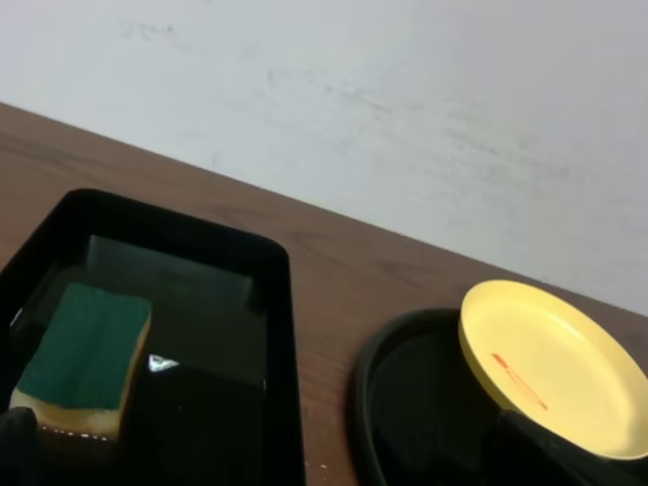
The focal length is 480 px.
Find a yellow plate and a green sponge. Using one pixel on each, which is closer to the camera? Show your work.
Yellow plate: pixel (555, 370), depth: about 43.7 cm
Green sponge: pixel (74, 383), depth: about 25.4 cm
Compare the depths: 25.4 < 43.7
Closer: green sponge
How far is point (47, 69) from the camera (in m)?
0.562
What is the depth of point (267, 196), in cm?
60.9
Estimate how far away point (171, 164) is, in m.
0.597
